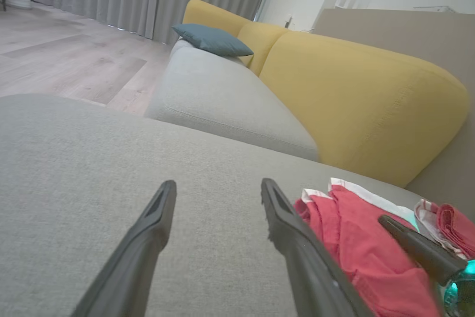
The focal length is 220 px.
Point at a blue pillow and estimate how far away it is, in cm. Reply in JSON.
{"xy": [212, 40], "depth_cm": 149.8}
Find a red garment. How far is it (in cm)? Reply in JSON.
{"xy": [389, 280], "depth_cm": 18.3}
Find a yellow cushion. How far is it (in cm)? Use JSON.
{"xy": [379, 104], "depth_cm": 59.6}
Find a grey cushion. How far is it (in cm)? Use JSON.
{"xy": [55, 165], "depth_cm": 23.4}
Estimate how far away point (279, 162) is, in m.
0.421
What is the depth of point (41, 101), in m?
0.346
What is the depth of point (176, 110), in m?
0.579
